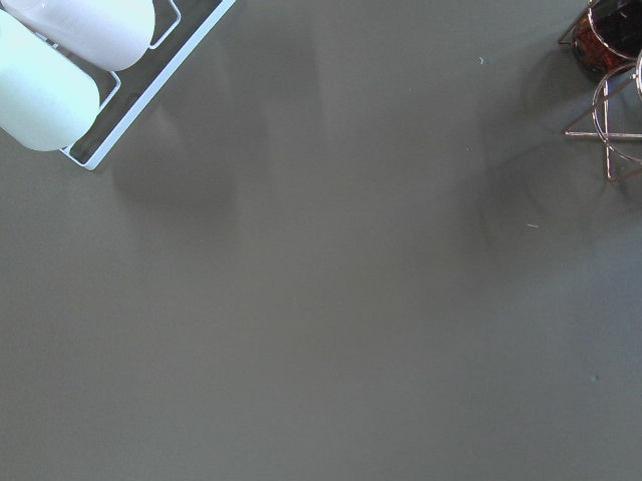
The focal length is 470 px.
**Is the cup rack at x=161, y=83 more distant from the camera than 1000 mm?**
No.

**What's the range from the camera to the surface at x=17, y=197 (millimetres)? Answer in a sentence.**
That's 439 mm.

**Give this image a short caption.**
Grey surface with racks in the upper corners

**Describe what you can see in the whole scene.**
You are looking down at a mostly empty, plain grey surface. In the top left corner, two white, rounded objects that look like cups sit on a white-framed rack. In the top right corner, part of a copper-coloured wire rack holds a dark reddish container.

